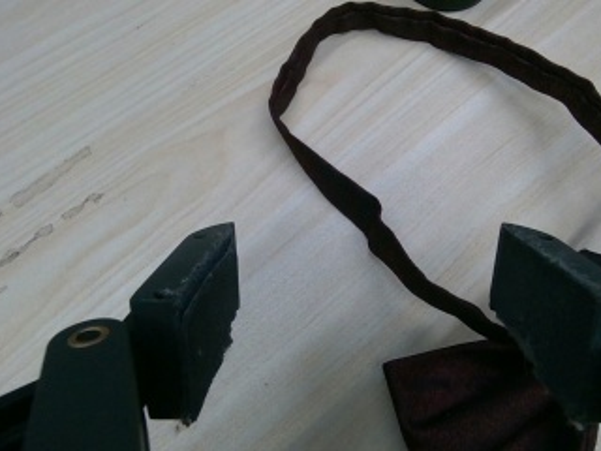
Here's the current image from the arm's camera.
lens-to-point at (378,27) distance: 190 millimetres
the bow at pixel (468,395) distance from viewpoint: 116 millimetres
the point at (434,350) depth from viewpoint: 125 millimetres
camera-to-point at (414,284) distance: 136 millimetres
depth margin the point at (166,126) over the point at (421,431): 73 millimetres
